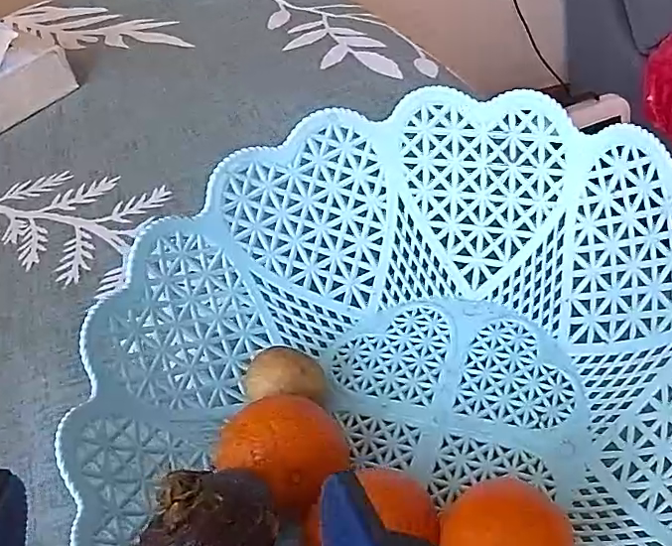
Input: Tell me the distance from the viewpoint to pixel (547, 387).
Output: approx. 0.200 m
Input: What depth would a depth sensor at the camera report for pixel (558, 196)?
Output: approx. 0.218 m
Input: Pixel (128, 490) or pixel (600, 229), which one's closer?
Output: pixel (128, 490)
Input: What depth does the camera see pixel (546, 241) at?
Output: approx. 0.222 m
